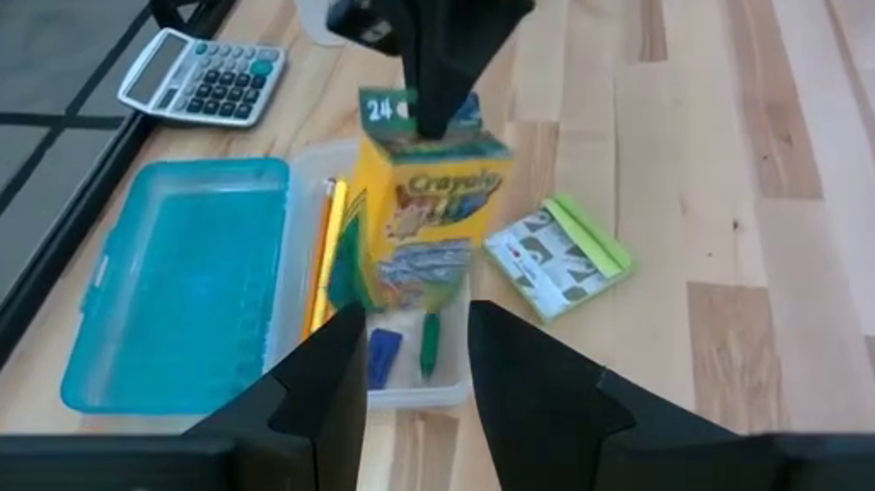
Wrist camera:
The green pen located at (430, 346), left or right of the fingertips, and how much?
1.3 inches to the right
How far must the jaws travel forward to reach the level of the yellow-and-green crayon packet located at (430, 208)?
~6.8 inches
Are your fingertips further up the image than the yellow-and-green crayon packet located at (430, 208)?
No
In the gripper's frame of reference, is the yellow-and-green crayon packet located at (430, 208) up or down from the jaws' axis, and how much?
1.2 inches down
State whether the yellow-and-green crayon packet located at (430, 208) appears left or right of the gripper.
Right
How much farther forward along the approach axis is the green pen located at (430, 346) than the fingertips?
~8.5 inches
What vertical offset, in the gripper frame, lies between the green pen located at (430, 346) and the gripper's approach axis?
5.4 inches down
